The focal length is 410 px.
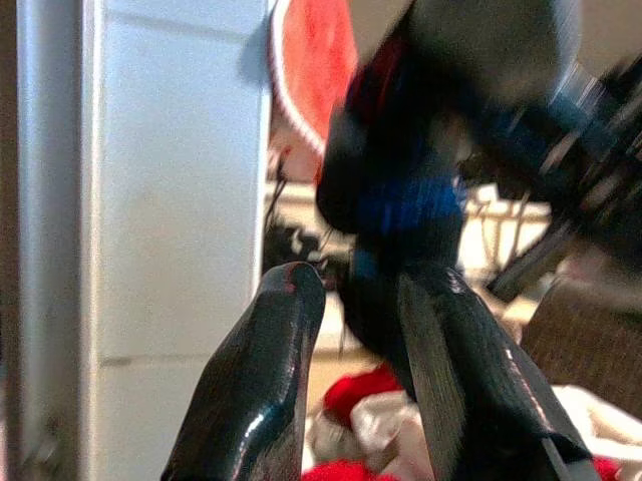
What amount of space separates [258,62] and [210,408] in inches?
15.44

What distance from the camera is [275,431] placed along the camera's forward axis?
5.7 centimetres

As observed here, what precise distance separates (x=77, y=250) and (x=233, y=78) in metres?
0.21

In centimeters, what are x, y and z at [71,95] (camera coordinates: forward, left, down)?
(33.4, 20.8, -11.9)

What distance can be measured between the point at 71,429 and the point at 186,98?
318mm

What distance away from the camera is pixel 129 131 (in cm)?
35.2

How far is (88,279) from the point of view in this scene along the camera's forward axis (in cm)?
35.3

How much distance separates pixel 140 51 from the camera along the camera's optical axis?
35.0cm

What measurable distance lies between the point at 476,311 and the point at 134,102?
362mm

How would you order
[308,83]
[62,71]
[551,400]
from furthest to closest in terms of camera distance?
[308,83], [62,71], [551,400]

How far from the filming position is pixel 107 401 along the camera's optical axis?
376 mm

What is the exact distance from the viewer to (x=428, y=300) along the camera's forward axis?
77mm

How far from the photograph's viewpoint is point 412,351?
3.18 inches

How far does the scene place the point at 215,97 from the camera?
0.38 m

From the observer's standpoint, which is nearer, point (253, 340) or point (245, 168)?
point (253, 340)

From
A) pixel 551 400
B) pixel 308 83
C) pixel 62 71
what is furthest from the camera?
pixel 308 83

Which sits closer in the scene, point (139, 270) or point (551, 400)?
point (551, 400)

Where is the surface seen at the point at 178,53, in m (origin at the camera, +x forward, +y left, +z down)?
(0.362, 0.130, -0.166)

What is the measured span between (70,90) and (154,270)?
6.50 inches

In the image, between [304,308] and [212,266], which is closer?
[304,308]

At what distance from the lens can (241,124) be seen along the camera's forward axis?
391 millimetres

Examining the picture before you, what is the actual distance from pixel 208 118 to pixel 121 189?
100mm

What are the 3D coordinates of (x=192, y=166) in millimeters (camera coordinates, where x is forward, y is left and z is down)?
(376, 122, -67)
